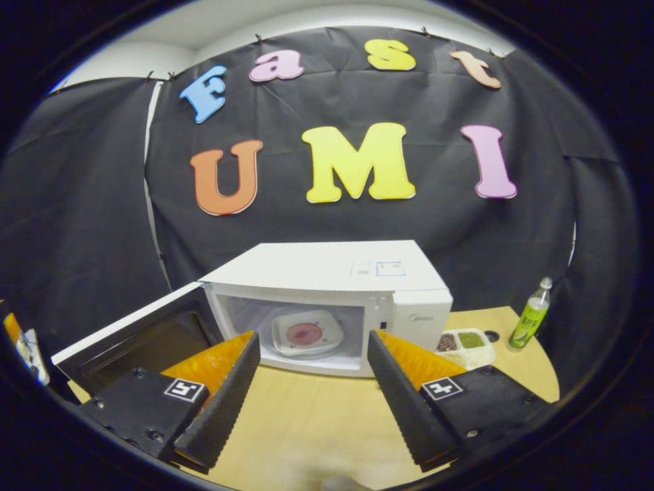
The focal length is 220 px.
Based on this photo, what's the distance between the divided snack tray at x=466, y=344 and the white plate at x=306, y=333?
15.9 in
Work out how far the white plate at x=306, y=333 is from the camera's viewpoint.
19.0 in
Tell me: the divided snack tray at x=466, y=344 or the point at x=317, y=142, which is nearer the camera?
The divided snack tray at x=466, y=344
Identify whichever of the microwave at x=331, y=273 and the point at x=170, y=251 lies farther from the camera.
The point at x=170, y=251
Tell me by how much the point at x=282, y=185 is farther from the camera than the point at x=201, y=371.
25.9 in
